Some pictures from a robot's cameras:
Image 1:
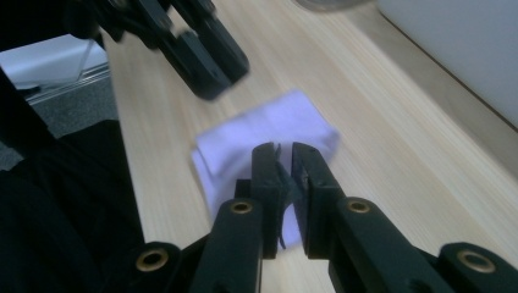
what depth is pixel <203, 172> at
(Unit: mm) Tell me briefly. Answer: Its depth is about 183 mm.
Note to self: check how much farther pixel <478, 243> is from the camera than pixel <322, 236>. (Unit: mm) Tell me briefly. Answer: About 84 mm.
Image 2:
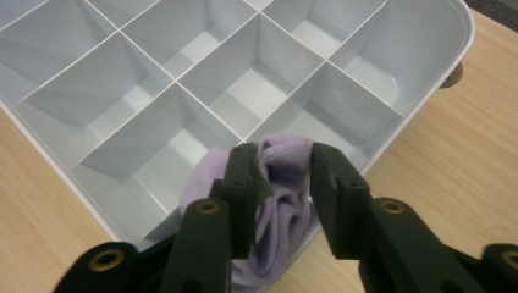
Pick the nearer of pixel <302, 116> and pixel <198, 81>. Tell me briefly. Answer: Pixel <198, 81> is nearer the lens.
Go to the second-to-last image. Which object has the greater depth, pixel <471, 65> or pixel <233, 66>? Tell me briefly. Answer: That's pixel <471, 65>.
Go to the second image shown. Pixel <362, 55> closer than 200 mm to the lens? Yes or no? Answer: No.
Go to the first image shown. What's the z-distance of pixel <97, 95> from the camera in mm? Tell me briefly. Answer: It's roughly 1003 mm from the lens.
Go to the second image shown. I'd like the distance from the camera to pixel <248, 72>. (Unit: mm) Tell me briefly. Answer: 237 mm, roughly.
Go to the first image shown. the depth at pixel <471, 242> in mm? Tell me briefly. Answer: 155 mm or so.
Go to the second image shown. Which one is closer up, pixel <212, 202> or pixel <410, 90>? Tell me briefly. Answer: Pixel <212, 202> is closer.
